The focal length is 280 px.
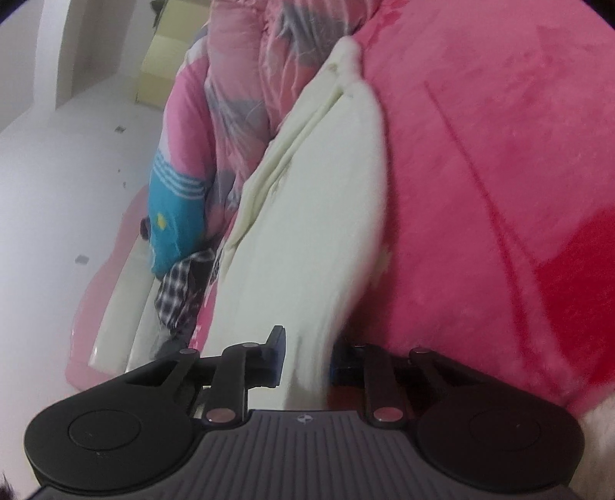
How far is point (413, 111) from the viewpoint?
0.15 meters

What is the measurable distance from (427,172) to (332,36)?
1.542 ft

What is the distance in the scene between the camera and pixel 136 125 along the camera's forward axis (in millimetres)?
1863

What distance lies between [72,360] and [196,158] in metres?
1.12

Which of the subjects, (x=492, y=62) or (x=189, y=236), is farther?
(x=189, y=236)

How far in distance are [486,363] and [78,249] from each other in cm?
177.6

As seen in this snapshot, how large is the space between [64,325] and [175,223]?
2.951 feet

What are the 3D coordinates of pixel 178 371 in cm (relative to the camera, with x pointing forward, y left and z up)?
(7.4, 3.7, -3.1)

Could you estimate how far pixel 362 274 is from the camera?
0.13 meters

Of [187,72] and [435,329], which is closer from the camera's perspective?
[435,329]

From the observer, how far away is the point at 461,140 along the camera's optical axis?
106 mm

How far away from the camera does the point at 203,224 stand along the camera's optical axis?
3.013 ft

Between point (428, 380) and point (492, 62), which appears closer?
point (428, 380)

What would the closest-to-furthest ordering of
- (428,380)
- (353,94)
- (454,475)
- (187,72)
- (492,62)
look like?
(454,475)
(428,380)
(492,62)
(353,94)
(187,72)

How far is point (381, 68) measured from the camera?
0.767 ft

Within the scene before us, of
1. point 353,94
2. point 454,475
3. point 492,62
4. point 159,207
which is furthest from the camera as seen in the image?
point 159,207

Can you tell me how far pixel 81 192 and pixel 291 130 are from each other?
1760mm

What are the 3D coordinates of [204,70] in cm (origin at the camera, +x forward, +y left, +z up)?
(65.4, 29.1, 56.0)

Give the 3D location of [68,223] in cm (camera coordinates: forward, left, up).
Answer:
(126.1, 141.0, 24.4)

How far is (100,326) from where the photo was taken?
1121 millimetres

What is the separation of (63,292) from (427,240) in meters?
1.65

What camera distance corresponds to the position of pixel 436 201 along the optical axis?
4.41 inches

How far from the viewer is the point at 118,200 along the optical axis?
1.52 m
